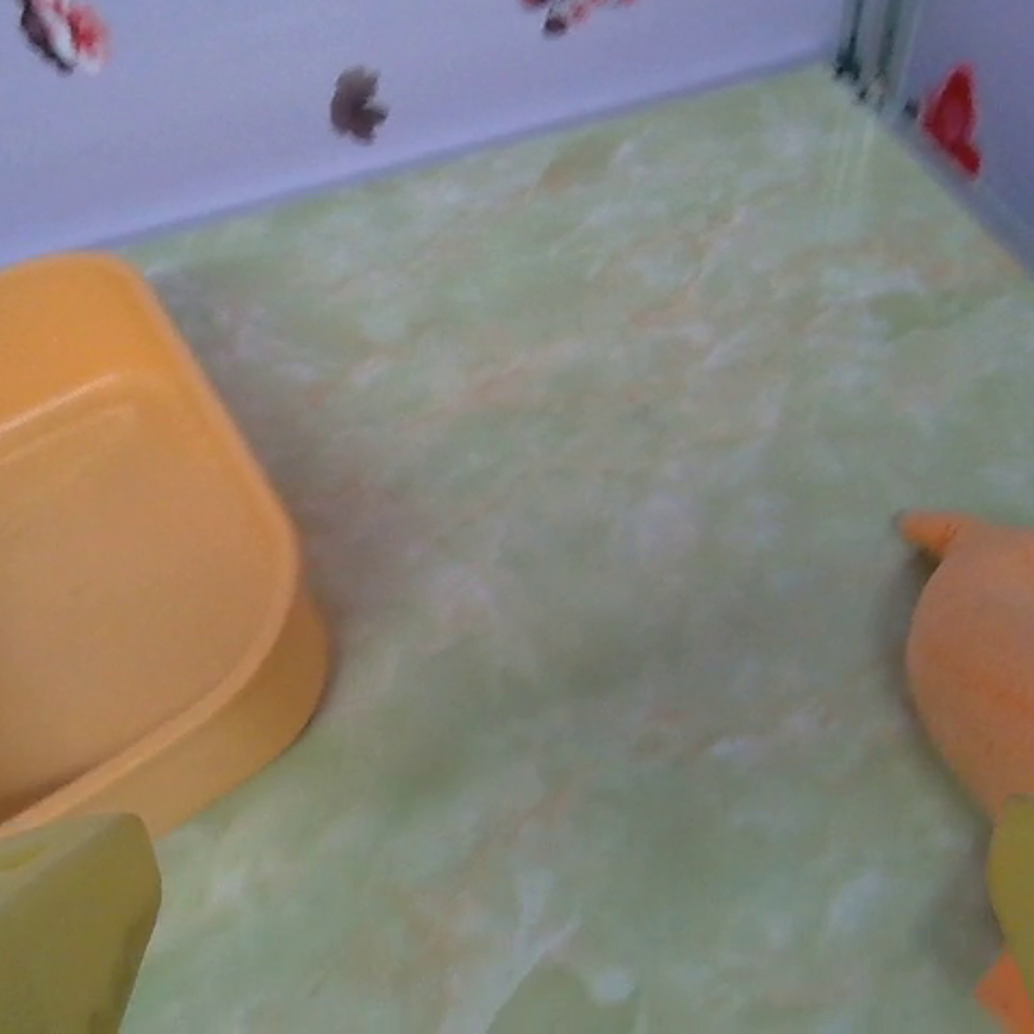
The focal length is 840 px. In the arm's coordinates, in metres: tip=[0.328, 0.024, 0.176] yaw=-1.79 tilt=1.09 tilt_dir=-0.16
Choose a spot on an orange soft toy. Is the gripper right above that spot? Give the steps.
Orange soft toy: at (1030, 709)
Where the gripper would land: (645, 1023)
Error right in the picture ≈ 0.104 m
Error up in the picture ≈ 0.059 m
Picture right, in the arm's axes = (cos(yaw), sin(yaw)) = (cos(-1.79), sin(-1.79)) = (-0.217, -0.976)
Picture up, in the arm's axes = (-sin(yaw), cos(yaw)) = (0.976, -0.217)
Move = error right × picture right + error up × picture up = 0.104 × (-0.217, -0.976) + 0.059 × (0.976, -0.217) = (0.035, -0.114) m
Target = tip + move = (0.328, 0.024) + (0.035, -0.114) = (0.363, -0.090) m
Length of the move = √(0.035² + (-0.114)²) = 0.119 m
Lined up (within 0.02 m)? 0.119 ≥ 0.02, so no
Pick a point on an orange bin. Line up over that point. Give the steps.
Orange bin: at (91, 634)
Where the gripper would land: (645, 1023)
Error right in the picture ≈ -0.195 m
Error up in the picture ≈ 0.129 m
Picture right, in the arm's axes = (cos(yaw), sin(yaw)) = (cos(-1.79), sin(-1.79)) = (-0.217, -0.976)
Picture up, in the arm's axes = (-sin(yaw), cos(yaw)) = (0.976, -0.217)
Move = error right × picture right + error up × picture up = -0.195 × (-0.217, -0.976) + 0.129 × (0.976, -0.217) = (0.168, 0.162) m
Target = tip + move = (0.328, 0.024) + (0.168, 0.162) = (0.496, 0.186) m
Length of the move = √(0.168² + 0.162²) = 0.233 m
Lined up before the move (within 0.02 m)? 0.233 ≥ 0.02, so no
